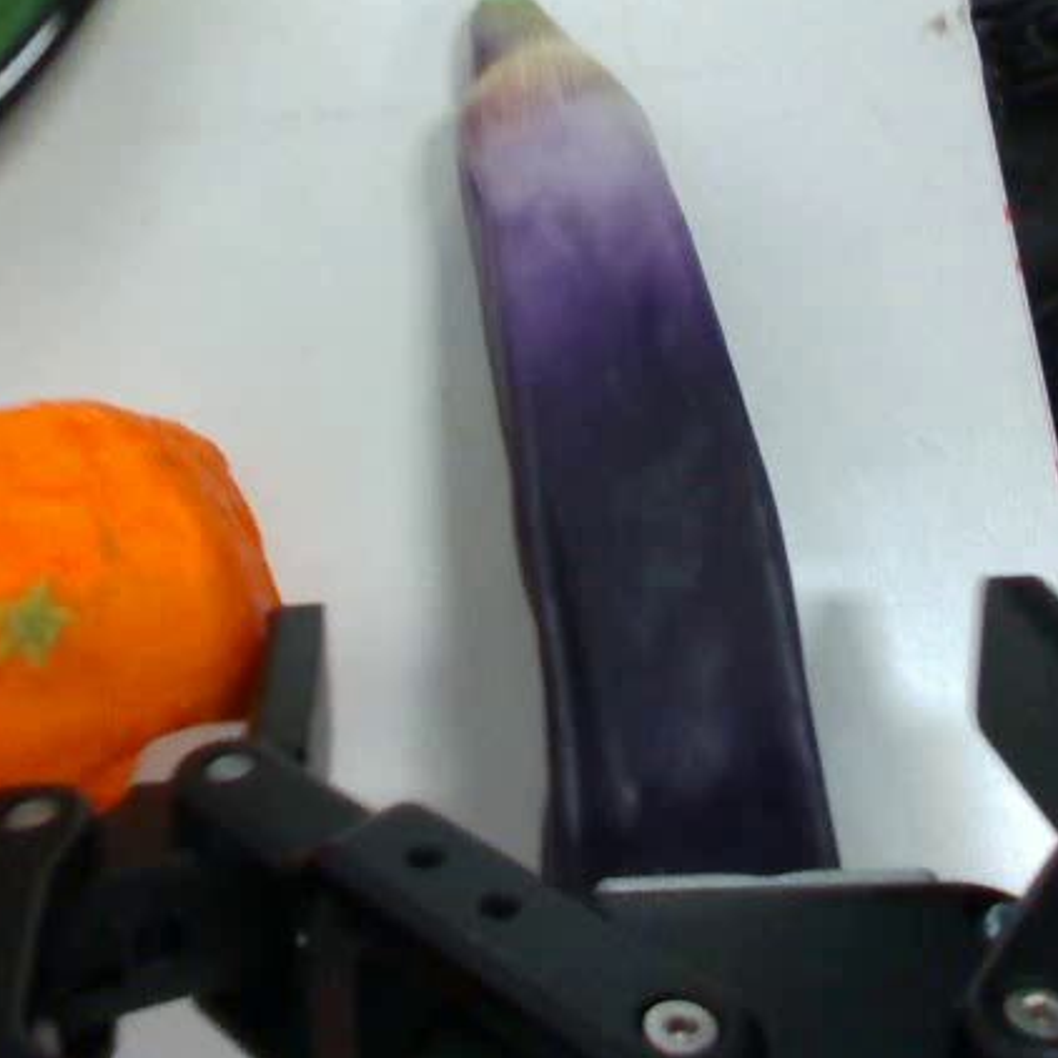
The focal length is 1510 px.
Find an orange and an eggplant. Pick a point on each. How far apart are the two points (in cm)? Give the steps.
Orange: pixel (31, 590), depth ≈ 17.5 cm
Eggplant: pixel (683, 748), depth ≈ 19.9 cm
Gap across the image ≈ 8.3 cm
Depth gap = 19.9 - 17.5 = 2.4 cm
Distance = √(gap across the image² + depth gap²) = √(8.3² + 2.4²) = 8.6 cm
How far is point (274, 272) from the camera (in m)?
0.233
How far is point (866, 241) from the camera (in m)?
0.231
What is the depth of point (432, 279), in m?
0.232
